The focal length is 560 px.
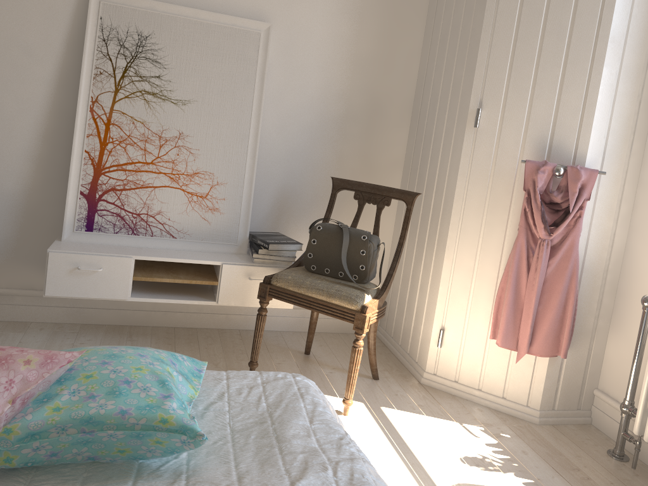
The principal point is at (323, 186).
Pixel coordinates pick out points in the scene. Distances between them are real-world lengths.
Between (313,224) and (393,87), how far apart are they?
99 centimetres

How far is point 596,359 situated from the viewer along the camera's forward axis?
8.04ft

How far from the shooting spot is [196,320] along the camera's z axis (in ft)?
9.58

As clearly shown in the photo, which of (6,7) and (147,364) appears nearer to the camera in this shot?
(147,364)

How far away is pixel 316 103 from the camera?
2955 millimetres

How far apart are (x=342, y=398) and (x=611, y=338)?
120 cm

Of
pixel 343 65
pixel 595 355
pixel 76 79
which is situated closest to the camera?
pixel 595 355

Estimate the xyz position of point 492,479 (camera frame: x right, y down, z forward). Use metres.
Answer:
(0.59, 1.02, 1.94)

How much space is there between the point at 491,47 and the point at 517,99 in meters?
0.27

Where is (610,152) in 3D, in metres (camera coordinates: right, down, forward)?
(1.19, -0.14, 2.33)

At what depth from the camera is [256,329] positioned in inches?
96.0

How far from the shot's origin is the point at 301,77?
2.92 meters

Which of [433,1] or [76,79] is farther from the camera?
[433,1]

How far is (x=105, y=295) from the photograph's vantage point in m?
2.47

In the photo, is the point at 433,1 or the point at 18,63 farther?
the point at 433,1

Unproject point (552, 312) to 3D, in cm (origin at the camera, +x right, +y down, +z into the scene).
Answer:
(96, 52, 233)

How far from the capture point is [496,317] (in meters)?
2.43

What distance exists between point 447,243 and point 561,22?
1071 millimetres

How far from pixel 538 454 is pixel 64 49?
2.67 meters

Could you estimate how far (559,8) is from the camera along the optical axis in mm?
2339

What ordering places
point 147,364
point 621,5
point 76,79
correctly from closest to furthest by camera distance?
point 147,364
point 621,5
point 76,79

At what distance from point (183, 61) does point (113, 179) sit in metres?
0.65

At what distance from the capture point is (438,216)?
269 cm
